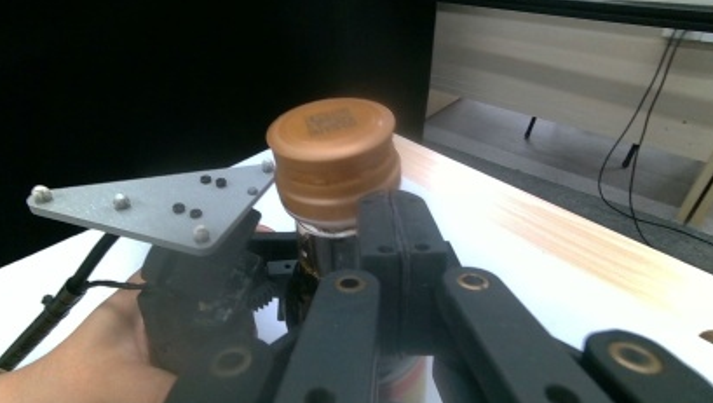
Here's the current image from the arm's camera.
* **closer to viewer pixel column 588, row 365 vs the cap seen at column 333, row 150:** pixel column 588, row 365
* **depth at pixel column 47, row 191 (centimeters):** 11
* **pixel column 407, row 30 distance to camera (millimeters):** 1257
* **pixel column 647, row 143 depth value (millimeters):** 1249
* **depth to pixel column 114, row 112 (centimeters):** 82
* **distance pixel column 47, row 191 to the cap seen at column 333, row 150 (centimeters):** 9
